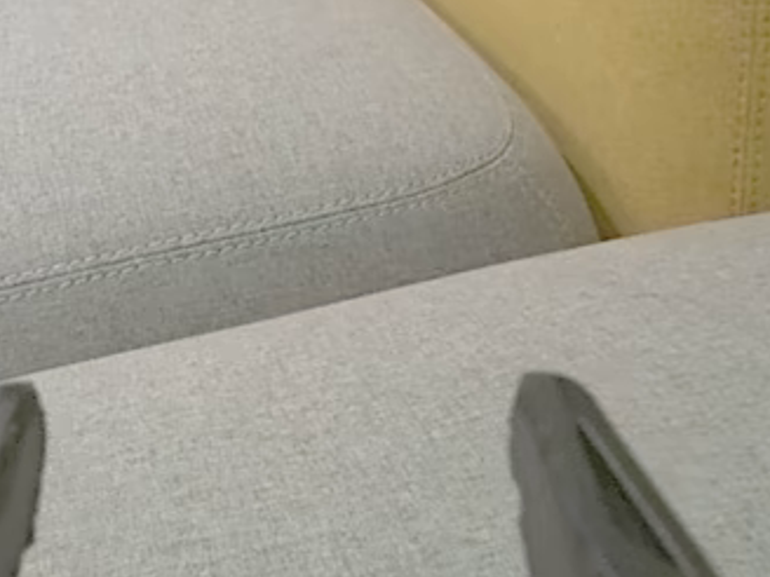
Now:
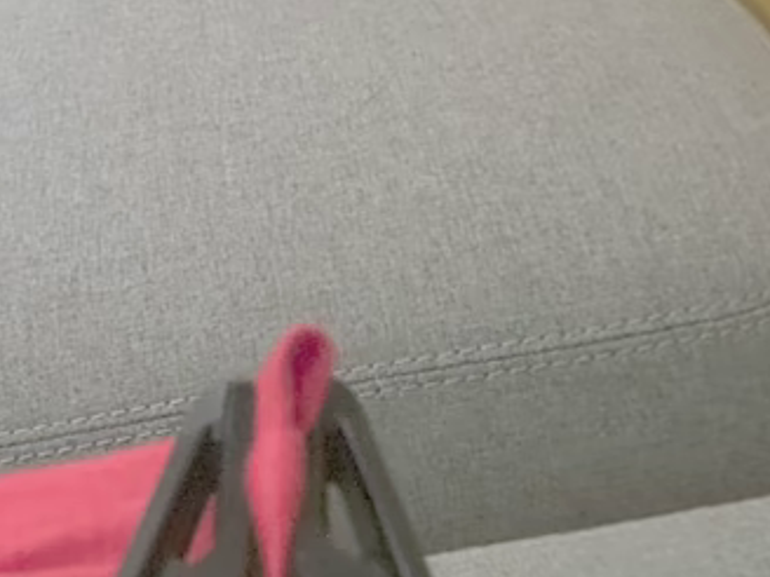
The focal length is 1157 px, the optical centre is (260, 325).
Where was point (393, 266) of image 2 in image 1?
[147, 179]
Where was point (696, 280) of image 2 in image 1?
[376, 177]
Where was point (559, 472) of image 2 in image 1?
hidden
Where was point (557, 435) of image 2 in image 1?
[277, 295]
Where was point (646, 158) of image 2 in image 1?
[343, 100]
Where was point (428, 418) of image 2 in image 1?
[177, 286]
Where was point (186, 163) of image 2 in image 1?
out of view
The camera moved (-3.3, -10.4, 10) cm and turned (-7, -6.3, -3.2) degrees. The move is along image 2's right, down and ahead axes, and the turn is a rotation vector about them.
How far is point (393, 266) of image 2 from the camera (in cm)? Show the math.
In image 1: (147, 179)
Lens distortion: small
With the camera's turn undone = (147, 179) rotated by (7, 6.3, 3.2) degrees = (286, 31)
Disparity in y = 31 − 266 = -235 px
Pixels from centre = 31 − 325 = -294 px
Depth = (focal length × move down − pixels from centre × move ahead) / disparity = (1157 × (-10.4) − (-294) × 10) / (-235) = (-12032.8 − (-2940)) / (-235) = -9092.8 / (-235) = 38.7 cm
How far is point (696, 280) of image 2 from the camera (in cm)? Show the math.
In image 1: (376, 177)
Lens distortion: small
With the camera's turn undone = (376, 177) rotated by (7, 6.3, 3.2) degrees = (523, 37)
Disparity in y = 37 − 280 = -243 px
Pixels from centre = 37 − 325 = -288 px
Depth = (focal length × move down − pixels from centre × move ahead) / disparity = (1157 × (-10.4) − (-288) × 10) / (-243) = (-12032.8 − (-2880)) / (-243) = -9152.8 / (-243) = 37.7 cm
